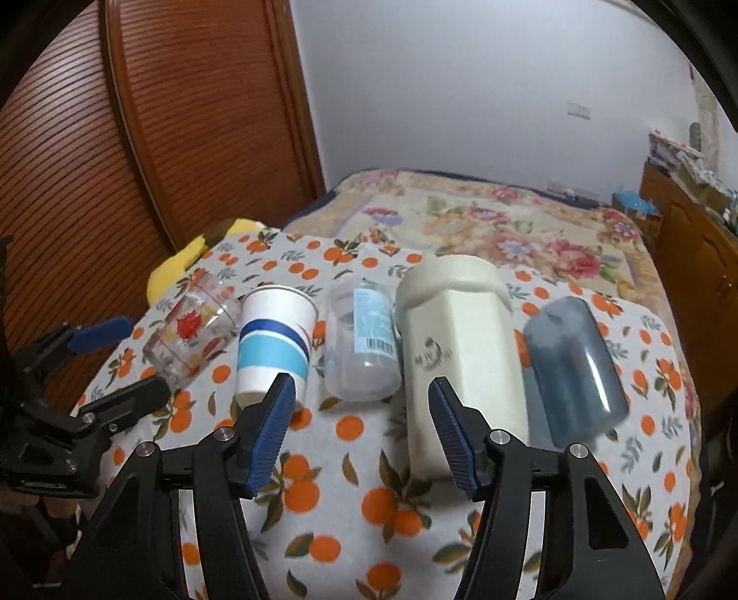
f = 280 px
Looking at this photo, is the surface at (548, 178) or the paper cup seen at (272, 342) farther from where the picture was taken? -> It's the surface at (548, 178).
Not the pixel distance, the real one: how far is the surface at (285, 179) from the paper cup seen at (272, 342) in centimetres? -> Around 108.6 cm, point to point.
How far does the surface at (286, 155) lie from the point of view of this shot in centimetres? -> About 104.7 cm from the camera.
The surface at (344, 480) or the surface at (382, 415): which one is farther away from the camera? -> Probably the surface at (382, 415).
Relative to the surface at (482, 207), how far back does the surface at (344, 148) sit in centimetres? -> About 106.1 cm further away.
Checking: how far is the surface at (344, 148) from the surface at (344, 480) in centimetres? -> Best guess: 231.8 cm.
